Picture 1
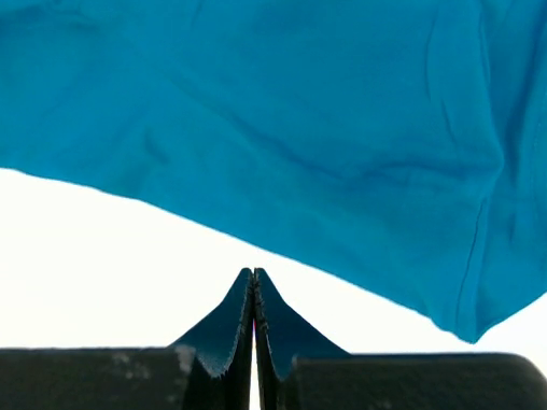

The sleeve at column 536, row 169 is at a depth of seven inches.
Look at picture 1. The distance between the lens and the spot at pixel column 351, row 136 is eight inches.
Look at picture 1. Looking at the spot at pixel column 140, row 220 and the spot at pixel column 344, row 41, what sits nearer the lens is the spot at pixel column 344, row 41.
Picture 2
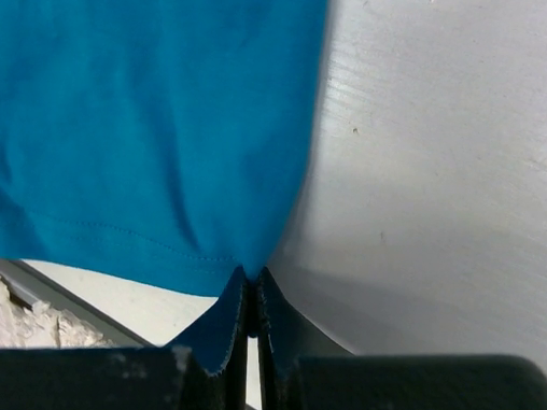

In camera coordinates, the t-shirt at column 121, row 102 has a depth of six inches.
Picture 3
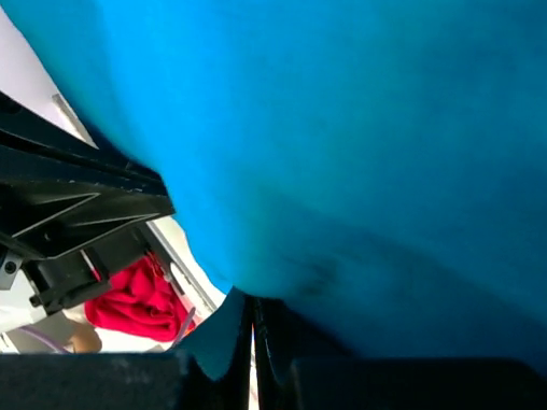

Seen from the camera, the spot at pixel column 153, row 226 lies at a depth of eighteen inches.
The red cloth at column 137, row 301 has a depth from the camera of thirty inches.
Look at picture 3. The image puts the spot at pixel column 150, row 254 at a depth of twenty inches.
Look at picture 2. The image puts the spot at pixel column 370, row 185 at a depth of five inches.
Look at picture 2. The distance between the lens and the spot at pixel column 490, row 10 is four inches.
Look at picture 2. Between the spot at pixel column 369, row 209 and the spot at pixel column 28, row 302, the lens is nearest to the spot at pixel column 369, row 209.
